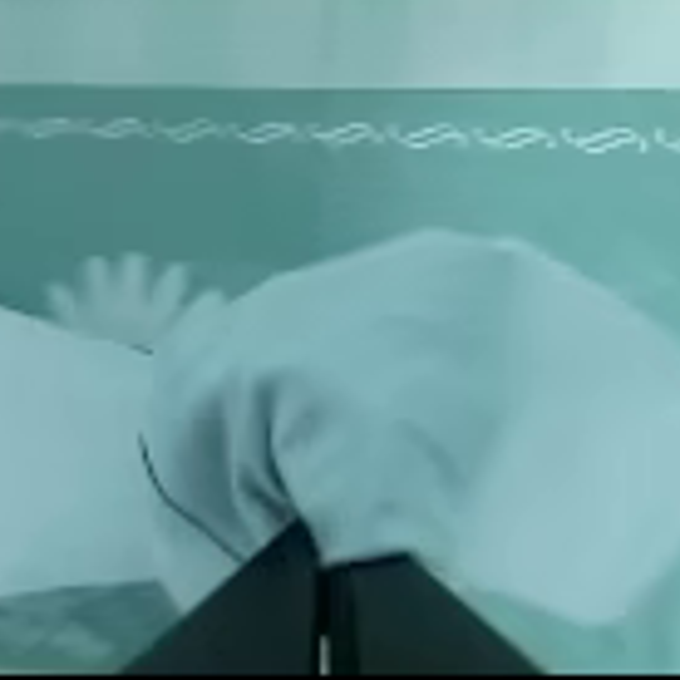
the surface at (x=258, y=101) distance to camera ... 0.48 meters
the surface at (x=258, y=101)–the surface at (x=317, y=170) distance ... 0.04 meters
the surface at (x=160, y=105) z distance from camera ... 0.50 meters
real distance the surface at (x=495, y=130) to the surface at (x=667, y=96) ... 0.07 meters
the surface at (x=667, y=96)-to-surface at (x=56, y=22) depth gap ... 0.07 meters
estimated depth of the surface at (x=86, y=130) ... 0.51 meters
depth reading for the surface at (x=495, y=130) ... 0.46 meters
